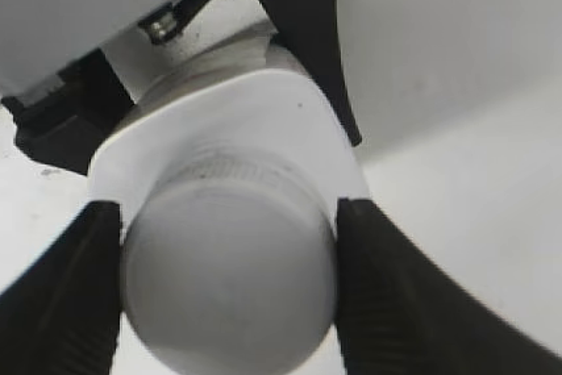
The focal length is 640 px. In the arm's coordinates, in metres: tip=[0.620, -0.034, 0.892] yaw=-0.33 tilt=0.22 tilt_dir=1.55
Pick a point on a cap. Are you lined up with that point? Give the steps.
Cap: pixel (227, 283)
Going straight down, the gripper lands at: (231, 249)
Error right in the picture: about 0.000 m
Error up in the picture: about 0.000 m
Picture right, in the arm's axes = (cos(yaw), sin(yaw)) = (cos(-0.33), sin(-0.33)) = (0.946, -0.324)
Picture up, in the arm's axes = (-sin(yaw), cos(yaw)) = (0.324, 0.946)
Move = error right * picture right + error up * picture up = 0.000 * (0.946, -0.324) + 0.000 * (0.324, 0.946) = (0.000, 0.000) m
Target = tip + move = (0.620, -0.034) + (0.000, 0.000) = (0.620, -0.034) m
Distance to move = sqrt(0.000^2 + 0.000^2) = 0.000 m
Lined up (within 0.02 m)? 0.000 < 0.02, so yes
